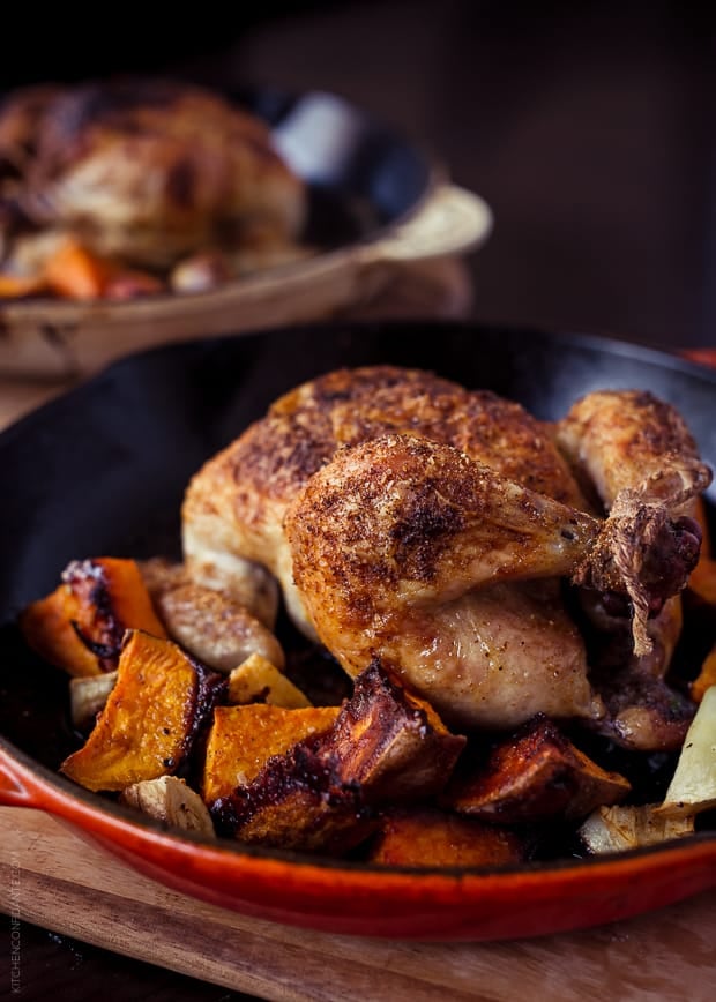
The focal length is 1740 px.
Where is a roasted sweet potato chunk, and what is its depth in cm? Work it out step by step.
Position in the image: (343, 771)
Edges: (225, 834), (440, 720)
Span in pixels = sqrt((440 - 225)**2 + (834 - 720)**2) = 243 px
Real span ~ 7.2 cm
Distance from the camera = focal length * real span / span in pixels = 1740 * 7.2 / 243 = 51.6 cm
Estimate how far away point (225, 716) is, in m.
0.549
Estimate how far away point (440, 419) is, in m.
0.607
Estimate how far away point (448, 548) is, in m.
0.528
